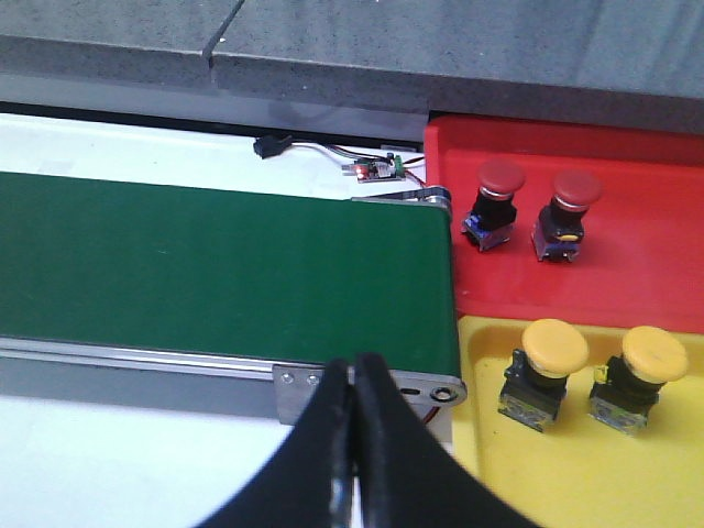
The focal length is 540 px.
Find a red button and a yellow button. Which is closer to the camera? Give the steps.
Red button: at (502, 176), depth ≈ 42.6 cm
Yellow button: at (556, 349), depth ≈ 31.8 cm
Comparison: 31.8 < 42.6
Closer to the camera: yellow button
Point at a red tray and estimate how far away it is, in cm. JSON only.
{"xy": [636, 274], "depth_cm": 45.7}
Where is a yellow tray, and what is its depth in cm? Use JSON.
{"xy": [580, 473], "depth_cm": 34.4}
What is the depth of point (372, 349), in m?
0.33
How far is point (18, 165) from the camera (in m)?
0.55
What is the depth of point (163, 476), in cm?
33.9
